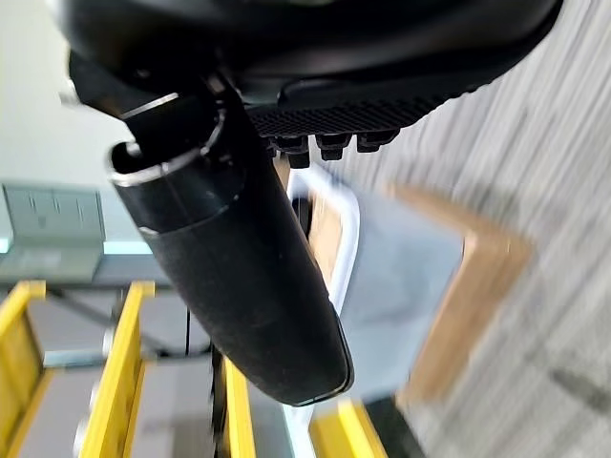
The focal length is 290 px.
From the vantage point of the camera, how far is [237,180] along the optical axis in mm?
58

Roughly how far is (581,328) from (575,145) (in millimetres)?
358

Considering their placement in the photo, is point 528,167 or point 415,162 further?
point 415,162

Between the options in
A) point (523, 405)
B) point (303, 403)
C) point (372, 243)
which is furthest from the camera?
point (523, 405)

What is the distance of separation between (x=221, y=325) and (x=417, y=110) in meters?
0.070

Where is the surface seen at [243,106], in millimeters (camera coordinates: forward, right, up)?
(62, -13, 28)

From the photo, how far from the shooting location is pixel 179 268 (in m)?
0.063

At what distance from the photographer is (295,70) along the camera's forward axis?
53 millimetres

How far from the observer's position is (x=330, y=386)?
0.288 feet

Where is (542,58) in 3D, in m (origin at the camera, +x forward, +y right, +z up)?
(0.631, 0.525, 0.388)

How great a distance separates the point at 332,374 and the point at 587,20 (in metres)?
0.853

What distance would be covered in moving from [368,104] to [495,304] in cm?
72.6

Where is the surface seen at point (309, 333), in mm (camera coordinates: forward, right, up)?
(78, 1, -27)

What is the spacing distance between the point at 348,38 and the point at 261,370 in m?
0.078

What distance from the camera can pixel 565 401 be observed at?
554 millimetres

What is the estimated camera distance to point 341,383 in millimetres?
90

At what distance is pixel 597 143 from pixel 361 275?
51.6 cm

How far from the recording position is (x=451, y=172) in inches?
33.65

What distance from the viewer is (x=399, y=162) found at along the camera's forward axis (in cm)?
108.1

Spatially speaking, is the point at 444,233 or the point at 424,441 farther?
the point at 424,441

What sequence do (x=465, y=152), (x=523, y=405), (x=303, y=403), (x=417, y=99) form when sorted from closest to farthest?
(x=417, y=99) → (x=303, y=403) → (x=523, y=405) → (x=465, y=152)

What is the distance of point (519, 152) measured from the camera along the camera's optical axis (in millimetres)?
673

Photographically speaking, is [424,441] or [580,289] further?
[424,441]
